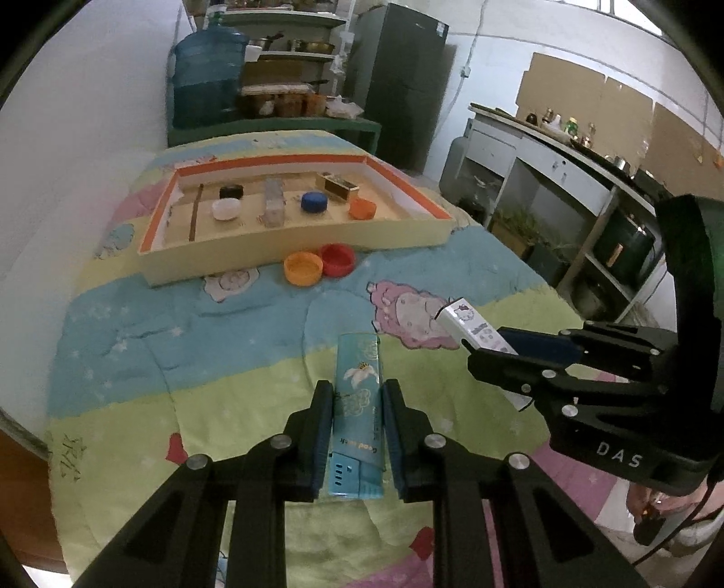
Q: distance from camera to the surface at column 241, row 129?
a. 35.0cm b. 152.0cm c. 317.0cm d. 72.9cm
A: d.
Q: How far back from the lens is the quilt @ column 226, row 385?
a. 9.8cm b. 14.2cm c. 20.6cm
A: b.
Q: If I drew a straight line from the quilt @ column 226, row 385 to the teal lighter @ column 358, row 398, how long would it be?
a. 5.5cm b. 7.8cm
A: b.
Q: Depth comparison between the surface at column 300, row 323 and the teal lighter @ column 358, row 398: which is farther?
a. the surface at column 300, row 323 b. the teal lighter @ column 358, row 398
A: a.
